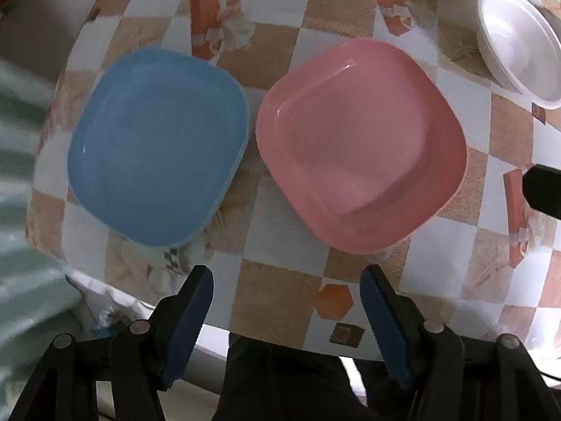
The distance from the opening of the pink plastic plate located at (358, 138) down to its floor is 0.024 metres.
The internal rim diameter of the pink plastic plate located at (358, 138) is 0.140 metres.
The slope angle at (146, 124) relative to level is 4°.
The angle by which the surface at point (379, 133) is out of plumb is 89°.
